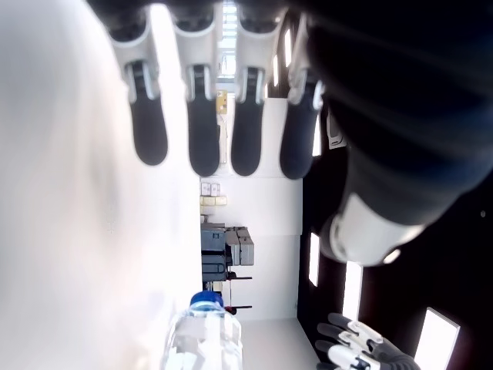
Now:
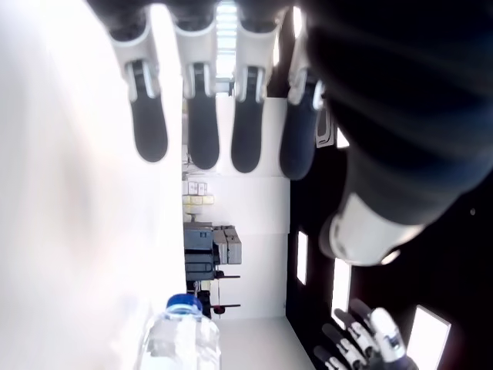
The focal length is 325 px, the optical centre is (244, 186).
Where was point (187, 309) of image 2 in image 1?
[210, 306]
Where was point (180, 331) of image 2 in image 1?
[204, 326]
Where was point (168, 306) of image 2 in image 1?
[191, 303]
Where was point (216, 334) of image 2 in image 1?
[238, 329]
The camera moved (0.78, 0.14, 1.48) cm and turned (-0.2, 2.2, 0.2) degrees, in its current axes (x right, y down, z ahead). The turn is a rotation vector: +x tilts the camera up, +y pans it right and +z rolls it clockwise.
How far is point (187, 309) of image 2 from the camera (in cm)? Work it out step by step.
In image 1: (210, 306)
Lens distortion: too large to triangulate
Depth by eye ≈ 24.1 cm
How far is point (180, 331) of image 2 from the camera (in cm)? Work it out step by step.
In image 1: (204, 326)
Lens distortion: too large to triangulate
Depth by eye ≈ 20.3 cm
